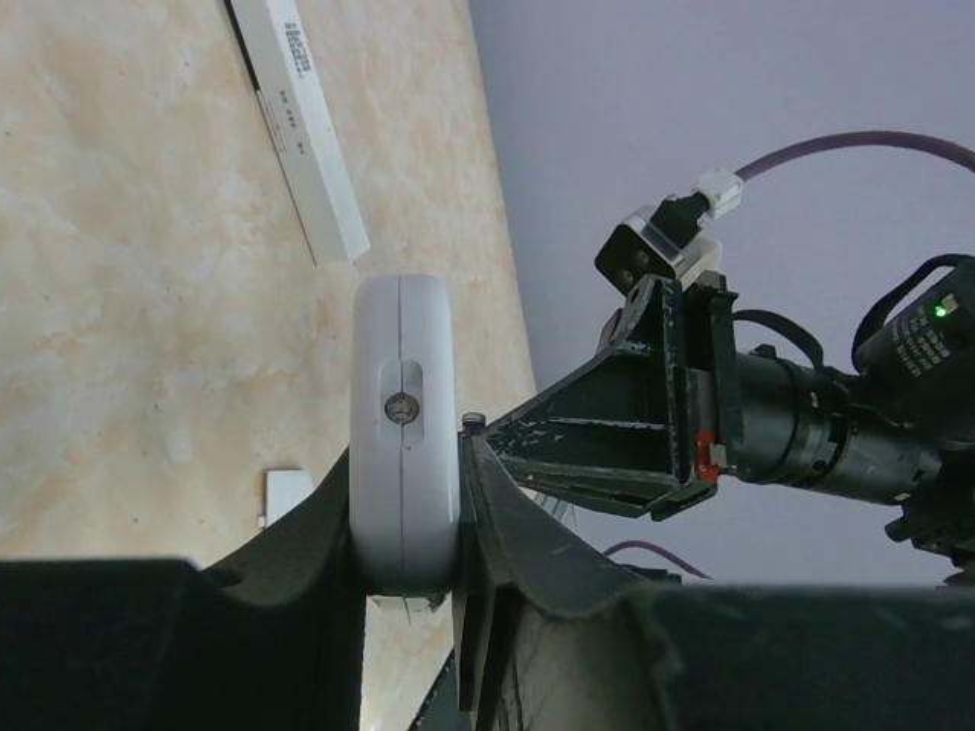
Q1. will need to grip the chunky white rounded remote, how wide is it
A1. Something like 16 mm.

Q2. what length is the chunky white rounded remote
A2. It measures roughly 51 mm.

